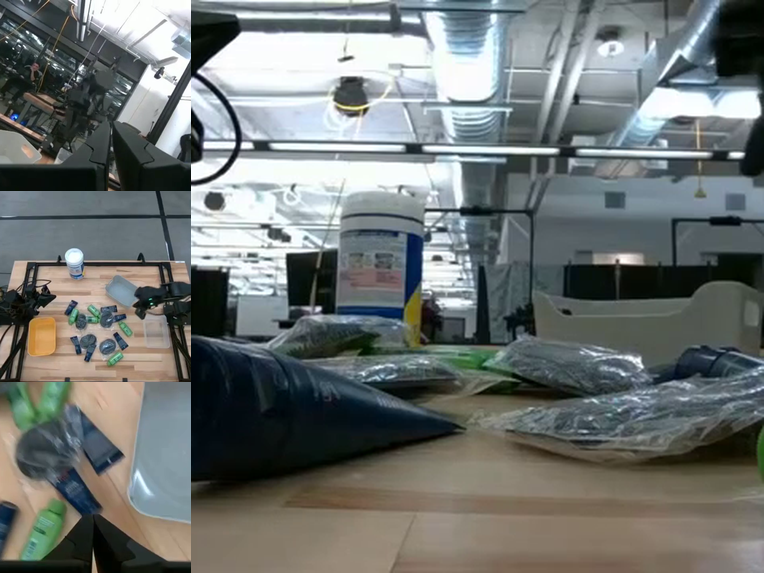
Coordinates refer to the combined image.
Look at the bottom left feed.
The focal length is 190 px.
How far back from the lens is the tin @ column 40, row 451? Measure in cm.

28.1 centimetres

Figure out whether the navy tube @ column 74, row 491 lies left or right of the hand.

left

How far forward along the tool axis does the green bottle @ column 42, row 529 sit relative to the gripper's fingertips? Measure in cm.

12.5 centimetres

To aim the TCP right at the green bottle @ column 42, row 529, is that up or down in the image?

down

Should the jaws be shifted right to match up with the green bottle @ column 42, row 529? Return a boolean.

false

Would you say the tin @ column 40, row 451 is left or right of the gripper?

left

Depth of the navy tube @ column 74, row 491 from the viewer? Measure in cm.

25.6 centimetres

